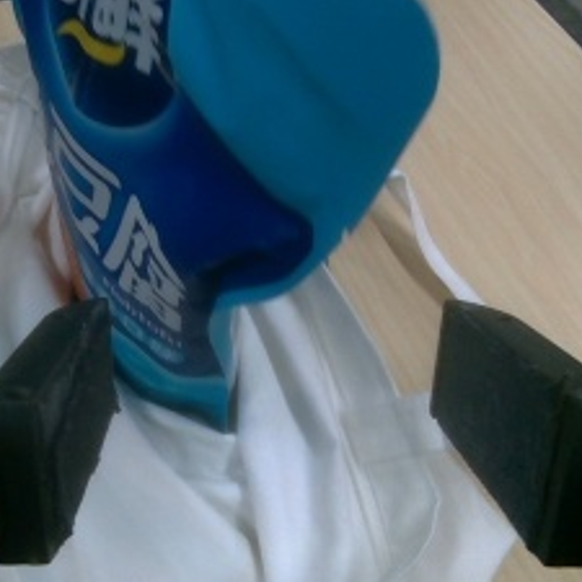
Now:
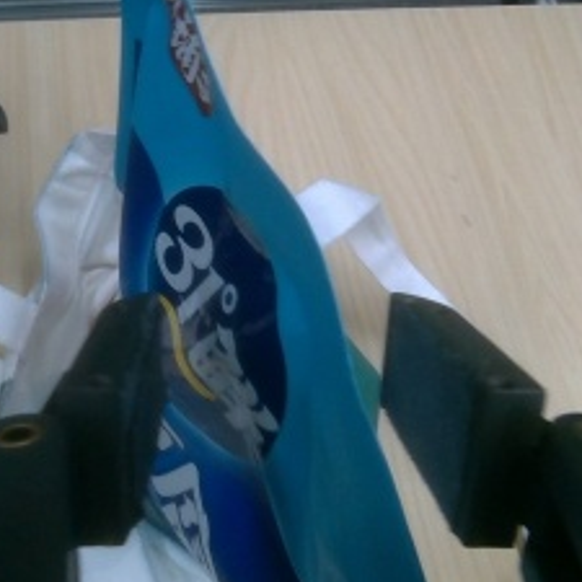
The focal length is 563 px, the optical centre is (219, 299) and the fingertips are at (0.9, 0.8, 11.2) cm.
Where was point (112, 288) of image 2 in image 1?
[48, 199]
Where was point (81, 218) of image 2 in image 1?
[4, 142]
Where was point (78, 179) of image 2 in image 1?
out of view
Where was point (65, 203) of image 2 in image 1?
out of view
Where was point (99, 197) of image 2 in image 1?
[19, 122]
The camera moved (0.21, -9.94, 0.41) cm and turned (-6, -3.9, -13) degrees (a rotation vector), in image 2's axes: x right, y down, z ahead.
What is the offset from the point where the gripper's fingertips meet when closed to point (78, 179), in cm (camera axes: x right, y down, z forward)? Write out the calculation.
Same point in image 1: out of view, so can't triangulate
Depth ≈ 28.7 cm
Right of the camera = (x − centre x) × depth ÷ focal length = (78 − 219) × 28.7 ÷ 563 = -7.2 cm
Down from the camera = (y − centre y) × depth ÷ focal length = (179 − 299) × 28.7 ÷ 563 = -6.1 cm
From the fingertips = (right, down, depth) − fingertips = (-7.2, -6.1, 28.7) − (0.9, 0.8, 11.2) = (-8.1, -6.9, 17.5) cm
Between the fingers? no
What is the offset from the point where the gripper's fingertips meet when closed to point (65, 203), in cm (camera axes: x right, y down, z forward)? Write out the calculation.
Same point in image 1: out of view, so can't triangulate
Depth ≈ 28.6 cm
Right of the camera = (x − centre x) × depth ÷ focal length = (65 − 219) × 28.6 ÷ 563 = -7.8 cm
Down from the camera = (y − centre y) × depth ÷ focal length = (203 − 299) × 28.6 ÷ 563 = -4.9 cm
From the fingertips = (right, down, depth) − fingertips = (-7.8, -4.9, 28.6) − (0.9, 0.8, 11.2) = (-8.7, -5.7, 17.4) cm
Between the fingers? no
